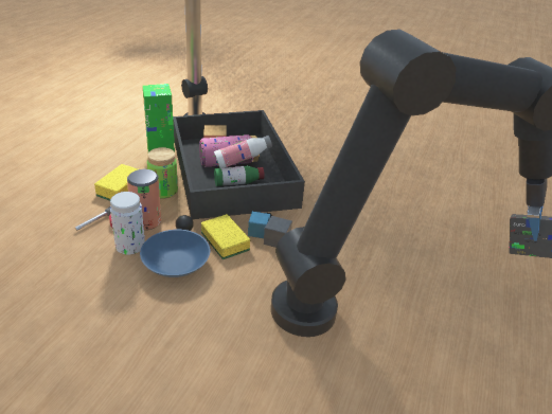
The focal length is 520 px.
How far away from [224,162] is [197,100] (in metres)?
0.32

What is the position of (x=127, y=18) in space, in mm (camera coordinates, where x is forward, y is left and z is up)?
(2406, 719, 917)

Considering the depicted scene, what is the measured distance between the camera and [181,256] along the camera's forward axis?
104.3cm

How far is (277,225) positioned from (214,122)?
19.02 inches

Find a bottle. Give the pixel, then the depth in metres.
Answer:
(237, 175), 1.246 metres

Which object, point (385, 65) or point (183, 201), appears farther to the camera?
point (183, 201)

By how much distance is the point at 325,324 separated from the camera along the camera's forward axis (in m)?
0.90

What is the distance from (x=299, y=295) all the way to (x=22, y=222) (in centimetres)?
65.7

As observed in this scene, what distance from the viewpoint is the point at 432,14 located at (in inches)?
104.57

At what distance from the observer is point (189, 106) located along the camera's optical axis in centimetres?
147.3

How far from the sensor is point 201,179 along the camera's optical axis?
128.3cm

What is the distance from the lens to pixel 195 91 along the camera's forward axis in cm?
143.1

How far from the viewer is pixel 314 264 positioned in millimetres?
825

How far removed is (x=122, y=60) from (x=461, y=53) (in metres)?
1.37

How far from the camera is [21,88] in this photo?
168.1 centimetres

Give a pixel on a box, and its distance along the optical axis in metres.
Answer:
(158, 117), 1.227 metres

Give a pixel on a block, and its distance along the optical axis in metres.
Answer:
(257,225), 1.095 metres

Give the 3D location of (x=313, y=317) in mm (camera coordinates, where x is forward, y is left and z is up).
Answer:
(901, -61, -187)

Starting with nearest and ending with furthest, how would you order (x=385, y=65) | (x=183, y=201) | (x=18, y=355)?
(x=385, y=65) < (x=18, y=355) < (x=183, y=201)

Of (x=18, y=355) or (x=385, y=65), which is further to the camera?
(x=18, y=355)

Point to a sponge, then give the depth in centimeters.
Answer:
(113, 182), 118.7 centimeters
